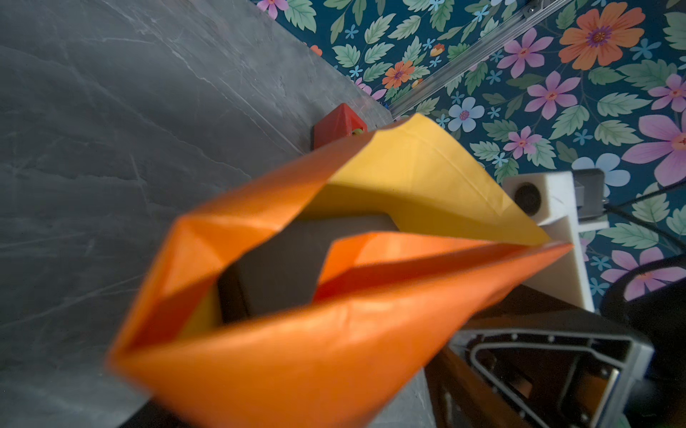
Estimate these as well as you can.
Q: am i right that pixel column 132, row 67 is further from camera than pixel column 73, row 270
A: yep
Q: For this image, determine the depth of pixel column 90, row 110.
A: around 173 mm
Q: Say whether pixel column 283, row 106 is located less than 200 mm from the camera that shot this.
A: nope
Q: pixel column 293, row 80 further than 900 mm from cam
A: nope
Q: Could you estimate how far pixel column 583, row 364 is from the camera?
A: around 98 mm
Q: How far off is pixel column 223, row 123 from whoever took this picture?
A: around 257 mm
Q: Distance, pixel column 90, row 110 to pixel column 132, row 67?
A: around 57 mm
